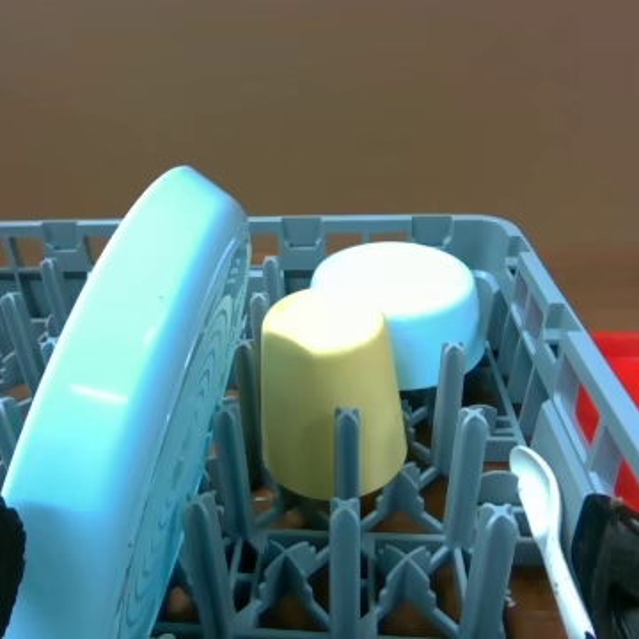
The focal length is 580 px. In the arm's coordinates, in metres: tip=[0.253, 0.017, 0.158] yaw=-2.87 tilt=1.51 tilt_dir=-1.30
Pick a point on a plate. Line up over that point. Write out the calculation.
Plate: at (139, 409)
Where the gripper would land: below the image
Offset right in the image: about -0.030 m
Offset up in the image: about 0.021 m
Image right, in the arm's axes = (cos(yaw), sin(yaw)) = (cos(-2.87), sin(-2.87)) = (-0.963, -0.268)
Image up, in the arm's axes = (-sin(yaw), cos(yaw)) = (0.268, -0.963)
Move = offset right * image right + offset up * image up = -0.030 * (-0.963, -0.268) + 0.021 * (0.268, -0.963) = (0.035, -0.012) m
Target = tip + move = (0.253, 0.017) + (0.035, -0.012) = (0.288, 0.005) m
Length of the move = sqrt(0.035^2 + (-0.012)^2) = 0.037 m
Lined up before moving (within 0.02 m)? 0.037 >= 0.02, so no
